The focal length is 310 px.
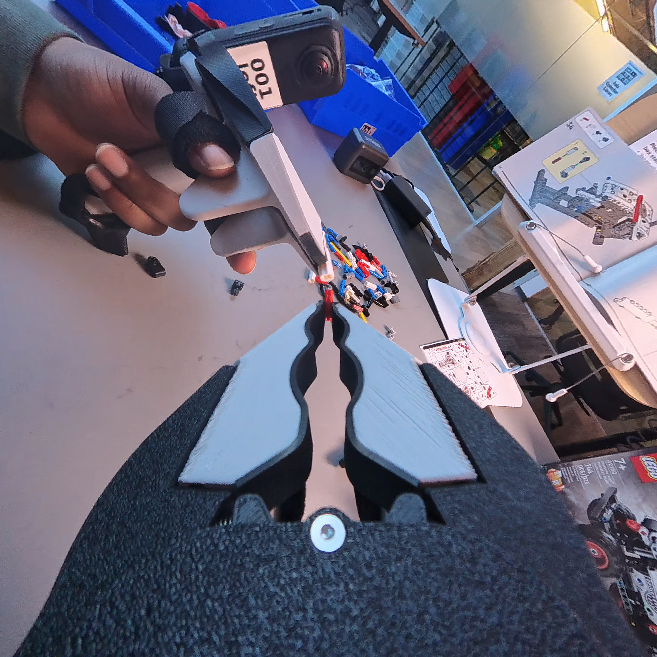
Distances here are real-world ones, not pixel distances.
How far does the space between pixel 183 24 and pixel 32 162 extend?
366 mm

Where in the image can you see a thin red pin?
(327, 307)

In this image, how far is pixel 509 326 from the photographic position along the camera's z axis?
2825mm

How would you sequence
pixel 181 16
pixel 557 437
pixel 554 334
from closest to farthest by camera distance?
pixel 181 16 < pixel 557 437 < pixel 554 334

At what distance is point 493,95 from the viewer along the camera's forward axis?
4041mm

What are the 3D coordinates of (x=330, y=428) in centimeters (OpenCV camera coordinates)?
(0.2, 8.6, 26.1)

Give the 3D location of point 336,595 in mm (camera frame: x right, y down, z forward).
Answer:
(1, 39, 44)

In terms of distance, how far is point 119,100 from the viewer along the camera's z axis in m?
0.164

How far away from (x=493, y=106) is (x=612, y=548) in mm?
5190

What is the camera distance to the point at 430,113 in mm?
4680

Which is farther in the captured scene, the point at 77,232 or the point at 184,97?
the point at 77,232

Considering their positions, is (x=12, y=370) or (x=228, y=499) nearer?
(x=228, y=499)

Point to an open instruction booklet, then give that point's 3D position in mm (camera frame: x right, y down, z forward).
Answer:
(599, 192), at (331, -165, 377)

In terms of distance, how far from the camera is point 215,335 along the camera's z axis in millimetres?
241

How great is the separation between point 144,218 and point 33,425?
127 mm

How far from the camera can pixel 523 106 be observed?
3.667m

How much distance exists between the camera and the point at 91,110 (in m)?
0.167

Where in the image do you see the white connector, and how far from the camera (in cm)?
(325, 275), 15.0 cm

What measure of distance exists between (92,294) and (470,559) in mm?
243

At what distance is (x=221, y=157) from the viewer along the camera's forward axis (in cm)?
15.2
